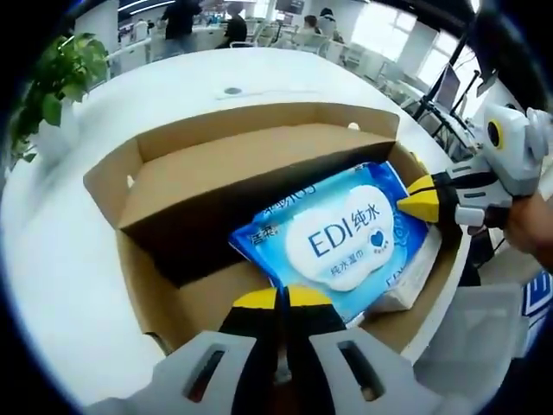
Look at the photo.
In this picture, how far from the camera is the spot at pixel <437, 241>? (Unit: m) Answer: 0.154
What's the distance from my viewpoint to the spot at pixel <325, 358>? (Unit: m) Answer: 0.044
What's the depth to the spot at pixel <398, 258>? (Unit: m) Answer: 0.142
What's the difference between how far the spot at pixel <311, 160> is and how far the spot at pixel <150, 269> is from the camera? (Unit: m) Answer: 0.041
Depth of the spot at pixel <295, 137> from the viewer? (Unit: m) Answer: 0.201
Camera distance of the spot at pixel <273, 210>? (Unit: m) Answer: 0.130
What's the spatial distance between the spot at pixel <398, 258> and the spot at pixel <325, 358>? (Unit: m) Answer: 0.136
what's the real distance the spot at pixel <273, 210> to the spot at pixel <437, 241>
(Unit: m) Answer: 0.194
